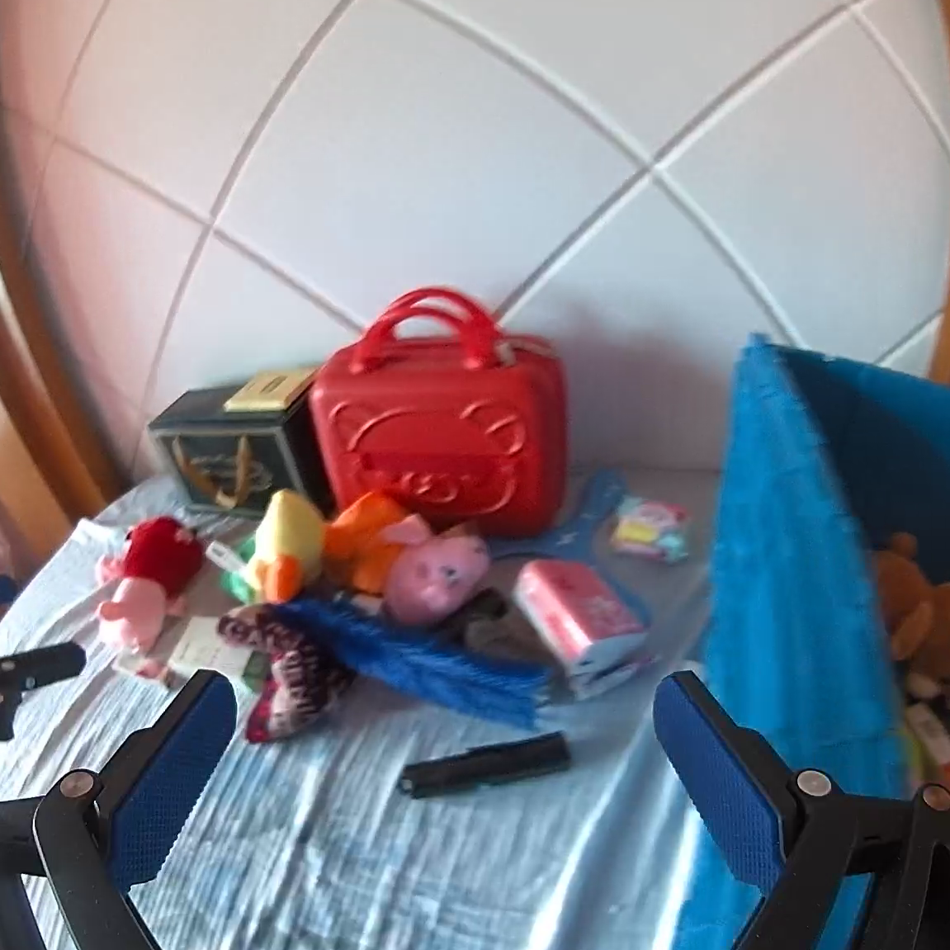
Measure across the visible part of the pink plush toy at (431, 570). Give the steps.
Physical span ≈ 10.6 cm
Edges: (389, 571), (487, 569)
Span in pixels = sqrt((487 - 389)^2 + (571 - 569)^2) = 98 px
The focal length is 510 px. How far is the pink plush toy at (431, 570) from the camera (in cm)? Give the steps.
Depth = focal length * physical span / span in pixels = 510 * 10.6 / 98 = 55.2 cm
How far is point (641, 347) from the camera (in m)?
0.613
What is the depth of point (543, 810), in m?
0.395
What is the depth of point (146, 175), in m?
0.534
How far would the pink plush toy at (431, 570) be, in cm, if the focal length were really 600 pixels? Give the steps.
Depth = focal length * physical span / span in pixels = 600 * 10.6 / 98 = 64.9 cm
